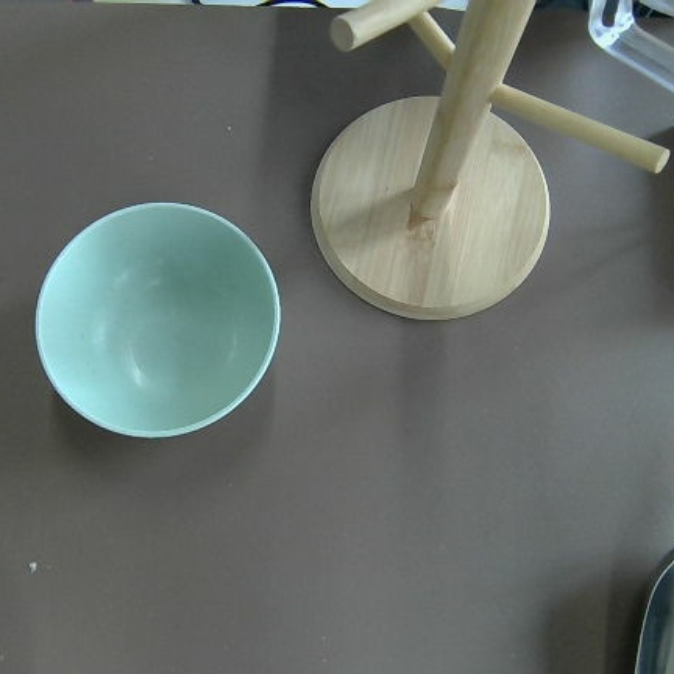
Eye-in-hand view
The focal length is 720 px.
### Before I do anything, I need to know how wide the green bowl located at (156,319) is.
about 13 cm

